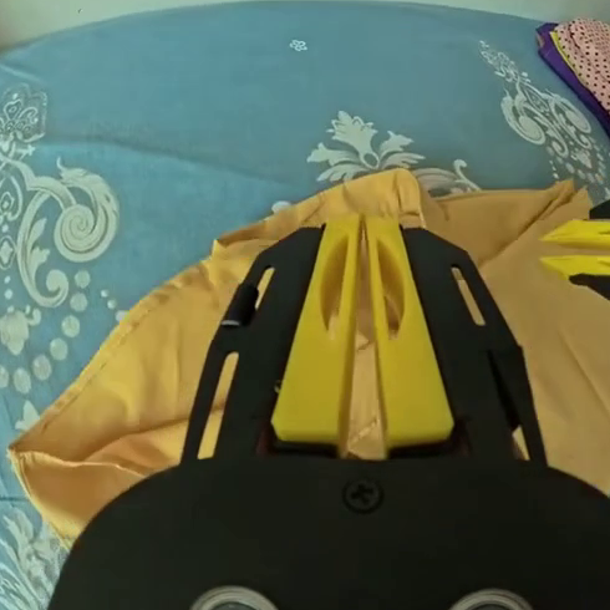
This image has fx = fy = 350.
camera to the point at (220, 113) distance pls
Estimated at 45.4 cm.

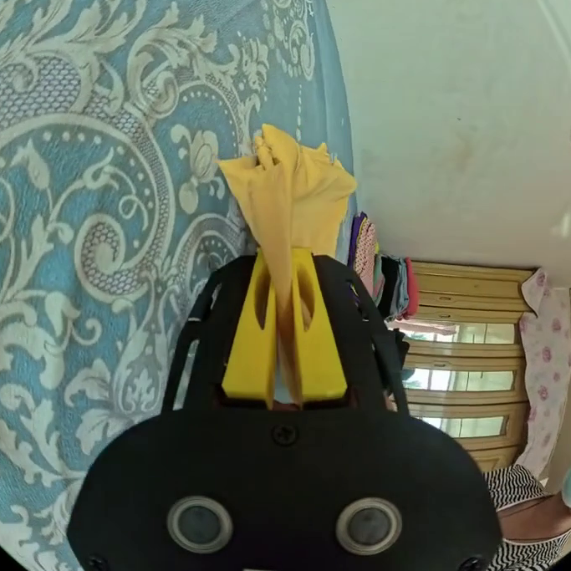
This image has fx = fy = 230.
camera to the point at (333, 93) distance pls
Estimated at 59.4 cm.

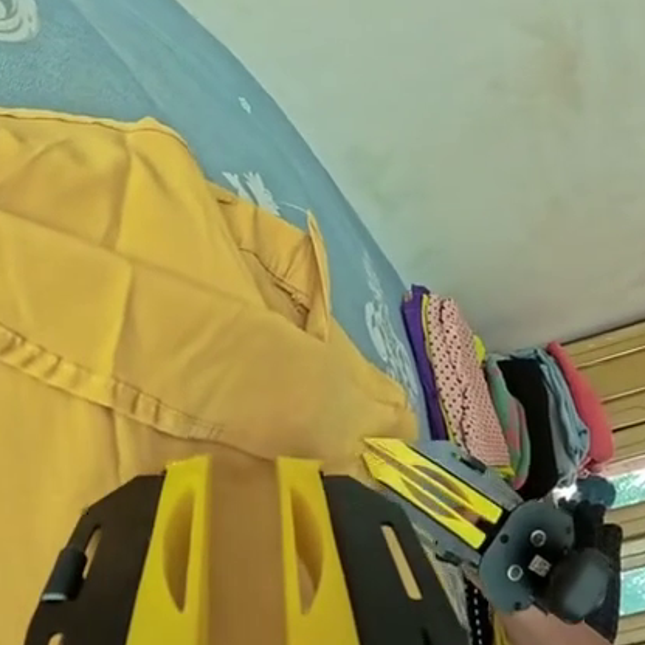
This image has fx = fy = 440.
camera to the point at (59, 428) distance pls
Estimated at 18.1 cm.

